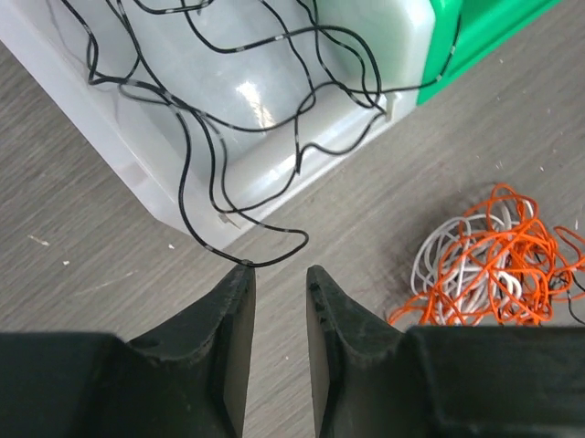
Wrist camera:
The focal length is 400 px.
In the actual world, the spot at pixel (445, 77) is how far from the spot at pixel (471, 166)?
[A] 6 in
[B] 3 in
[B]
What is the depth value of the spot at pixel (219, 232)?
[A] 4 in
[B] 7 in
[B]
Say how far the spot at pixel (154, 407) is from the spot at pixel (448, 308).
[A] 16 in
[B] 8 in
[B]
Estimate depth: the spot at pixel (471, 166).
[A] 10 in
[B] 17 in
[A]
